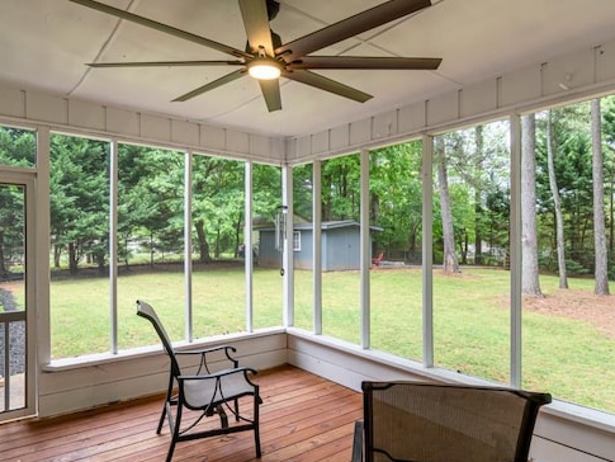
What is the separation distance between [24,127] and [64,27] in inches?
57.9

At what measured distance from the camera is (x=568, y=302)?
2807 millimetres

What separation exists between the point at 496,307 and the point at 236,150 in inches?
123

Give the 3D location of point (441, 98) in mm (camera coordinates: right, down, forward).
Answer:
(1128, -1109, 3316)

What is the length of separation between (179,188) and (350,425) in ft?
9.72

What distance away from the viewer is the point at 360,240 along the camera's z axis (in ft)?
13.4

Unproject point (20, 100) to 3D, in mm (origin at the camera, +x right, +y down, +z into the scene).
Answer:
(-2344, -1062, 3266)

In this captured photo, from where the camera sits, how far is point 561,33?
91.5 inches

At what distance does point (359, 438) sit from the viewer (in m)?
1.61

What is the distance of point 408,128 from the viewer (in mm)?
3585

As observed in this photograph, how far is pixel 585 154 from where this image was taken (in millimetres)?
2721

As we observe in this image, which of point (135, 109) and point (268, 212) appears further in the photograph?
point (268, 212)

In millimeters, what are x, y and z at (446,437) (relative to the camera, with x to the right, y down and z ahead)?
(537, 793, 1491)

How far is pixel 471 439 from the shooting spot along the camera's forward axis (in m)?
1.47

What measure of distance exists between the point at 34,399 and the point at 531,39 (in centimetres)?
460

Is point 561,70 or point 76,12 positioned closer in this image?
point 76,12

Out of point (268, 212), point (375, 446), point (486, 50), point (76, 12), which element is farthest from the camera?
point (268, 212)

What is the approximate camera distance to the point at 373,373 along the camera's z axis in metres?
3.76

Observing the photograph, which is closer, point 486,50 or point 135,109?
point 486,50

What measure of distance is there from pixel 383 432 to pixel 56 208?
3423 millimetres

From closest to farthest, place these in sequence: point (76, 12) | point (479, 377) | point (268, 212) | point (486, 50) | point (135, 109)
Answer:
1. point (76, 12)
2. point (486, 50)
3. point (479, 377)
4. point (135, 109)
5. point (268, 212)

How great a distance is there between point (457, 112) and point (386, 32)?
1183mm

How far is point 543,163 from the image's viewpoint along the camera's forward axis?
114 inches
